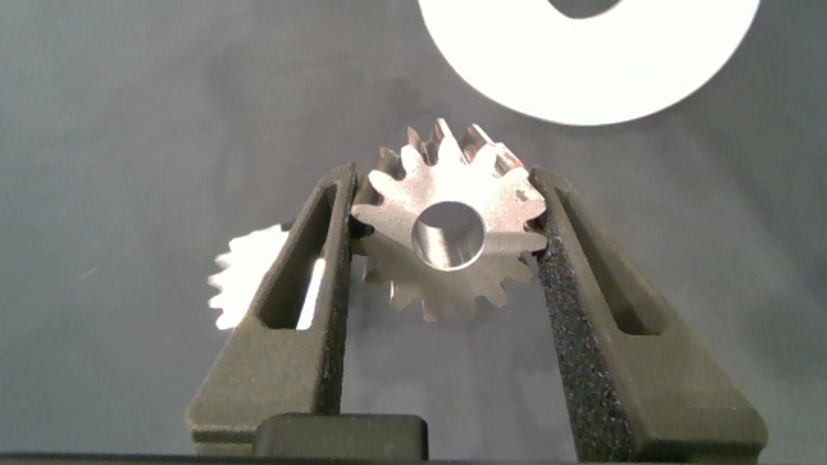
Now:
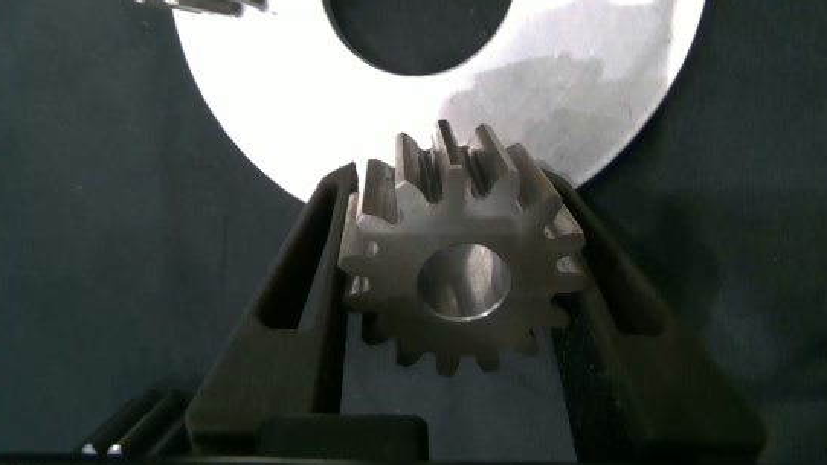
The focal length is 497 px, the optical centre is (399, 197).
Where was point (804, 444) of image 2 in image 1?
[767, 304]
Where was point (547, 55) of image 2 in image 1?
[637, 19]
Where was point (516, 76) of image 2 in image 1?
[617, 28]
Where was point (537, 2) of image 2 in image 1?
out of view
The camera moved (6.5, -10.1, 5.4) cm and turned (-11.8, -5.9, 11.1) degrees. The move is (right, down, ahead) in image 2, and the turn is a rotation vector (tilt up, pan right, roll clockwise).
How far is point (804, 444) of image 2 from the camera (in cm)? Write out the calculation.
In image 1: (767, 304)
Lens distortion: small
Without the rotation = (767, 304) rotated by (11.8, 5.9, -11.1) degrees = (854, 122)
Disparity in y = 122 - 444 = -322 px
Pixels from centre = 122 - 197 = -75 px
Depth = (focal length * move down - pixels from centre * move ahead) / disparity = (497 * (-10.1) - (-75) * 5.4) / (-322) = (-5019.7 - (-405)) / (-322) = -4614.7 / (-322) = 14.3 cm
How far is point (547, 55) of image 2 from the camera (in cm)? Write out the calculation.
In image 1: (637, 19)
Lens distortion: small
Without the rotation = (637, 19) rotated by (11.8, 5.9, -11.1) degrees = (679, -181)
Disparity in y = -181 - 55 = -236 px
Pixels from centre = -181 - 197 = -378 px
Depth = (focal length * move down - pixels from centre * move ahead) / disparity = (497 * (-10.1) - (-378) * 5.4) / (-236) = (-5019.7 - (-2041.2)) / (-236) = -2978.5 / (-236) = 12.6 cm
